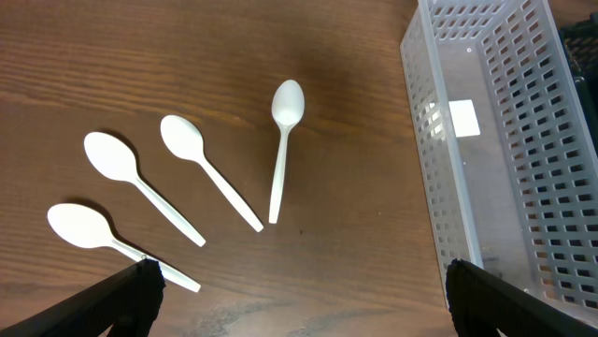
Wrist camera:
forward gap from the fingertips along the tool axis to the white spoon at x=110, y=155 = 23 cm.
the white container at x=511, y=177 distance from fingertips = 34 cm.
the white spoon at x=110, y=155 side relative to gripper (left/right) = Left.
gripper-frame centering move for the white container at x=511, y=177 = Right: 24 cm and down: 8 cm.
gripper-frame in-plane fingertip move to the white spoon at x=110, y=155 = Left: 21 cm and down: 6 cm.
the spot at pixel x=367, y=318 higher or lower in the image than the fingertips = Lower.
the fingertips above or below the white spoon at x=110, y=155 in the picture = Below.
